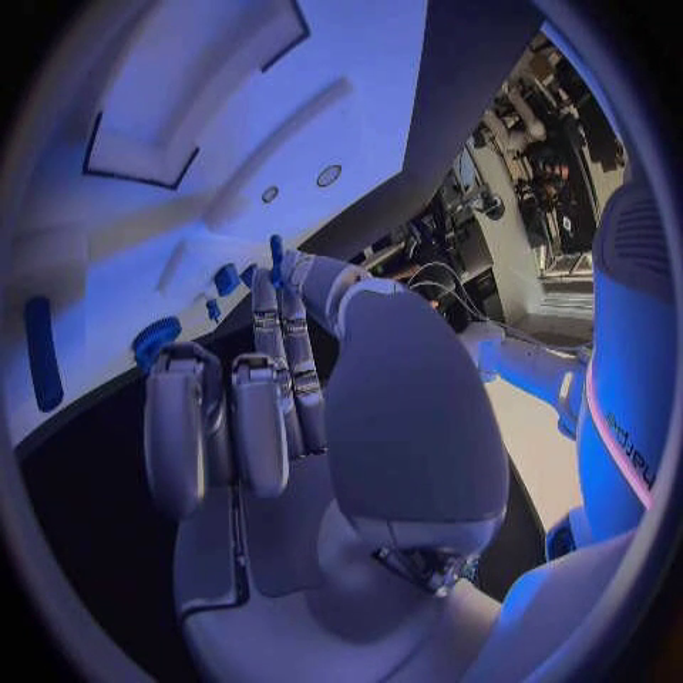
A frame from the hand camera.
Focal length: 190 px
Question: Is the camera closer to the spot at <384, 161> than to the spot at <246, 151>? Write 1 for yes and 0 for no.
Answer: 0

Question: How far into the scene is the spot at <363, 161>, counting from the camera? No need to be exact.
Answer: 146 mm.

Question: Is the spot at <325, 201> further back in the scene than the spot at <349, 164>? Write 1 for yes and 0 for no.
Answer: 1

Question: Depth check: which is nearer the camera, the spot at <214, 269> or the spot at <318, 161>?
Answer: The spot at <318, 161>.

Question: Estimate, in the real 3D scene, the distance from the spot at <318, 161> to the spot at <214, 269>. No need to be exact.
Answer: 117 mm.

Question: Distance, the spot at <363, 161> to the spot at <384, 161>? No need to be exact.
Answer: 37 mm.

